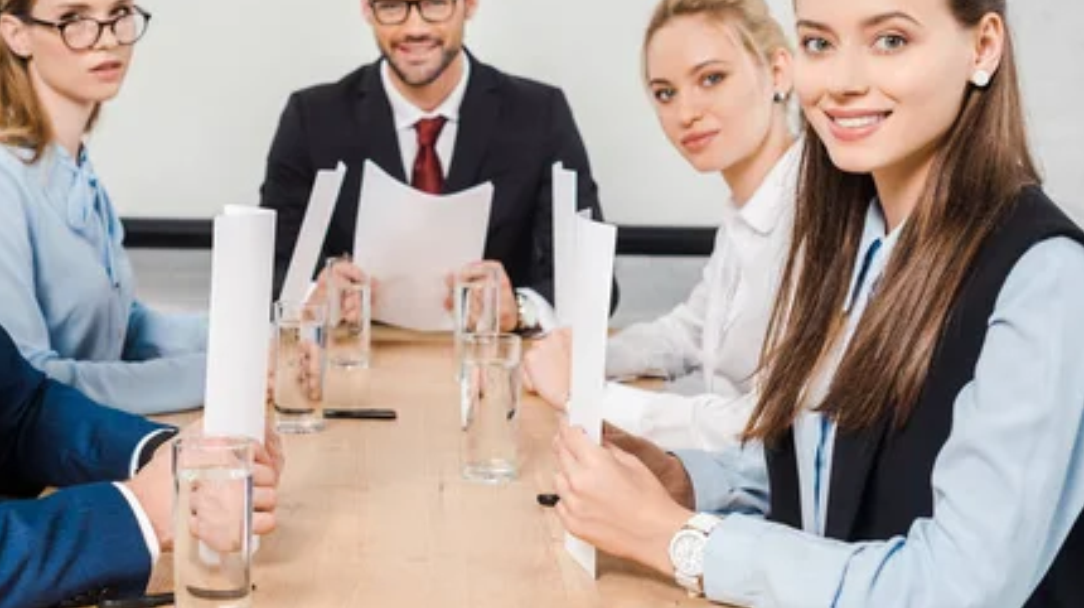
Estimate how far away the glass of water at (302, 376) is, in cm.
224.8
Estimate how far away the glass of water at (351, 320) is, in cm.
271.5
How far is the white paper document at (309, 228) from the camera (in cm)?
241.8
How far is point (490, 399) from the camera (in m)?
1.976
